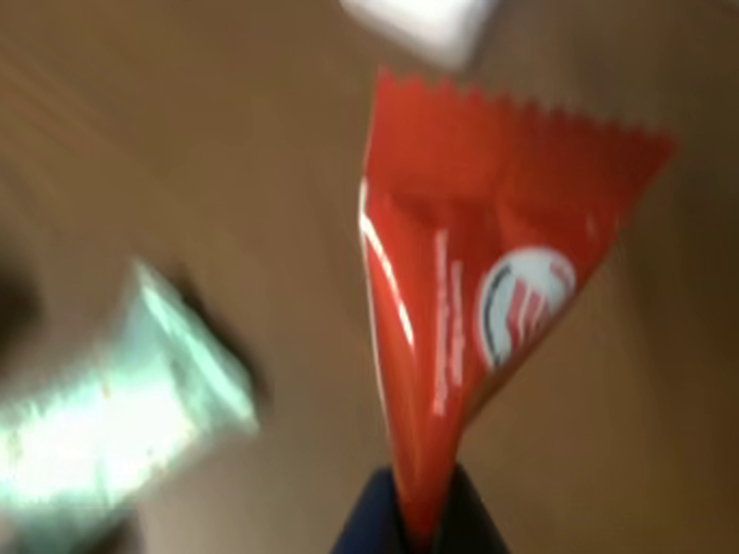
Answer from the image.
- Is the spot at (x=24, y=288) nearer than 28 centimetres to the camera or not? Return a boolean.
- false
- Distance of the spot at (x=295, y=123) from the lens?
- Roughly 40.7 centimetres.
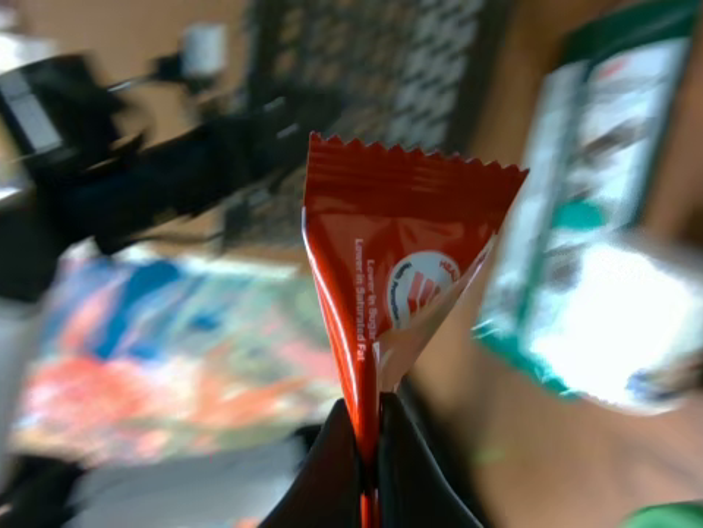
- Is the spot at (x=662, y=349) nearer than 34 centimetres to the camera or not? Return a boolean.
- true
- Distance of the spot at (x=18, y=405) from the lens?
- Roughly 36.8 centimetres.
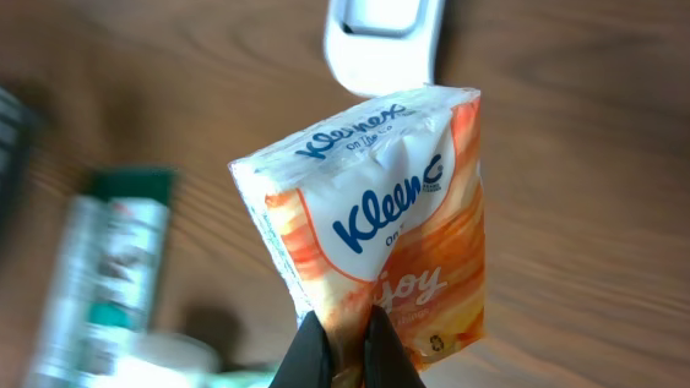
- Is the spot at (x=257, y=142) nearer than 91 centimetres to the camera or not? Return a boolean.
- true
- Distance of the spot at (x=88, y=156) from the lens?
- Roughly 49.2 centimetres.
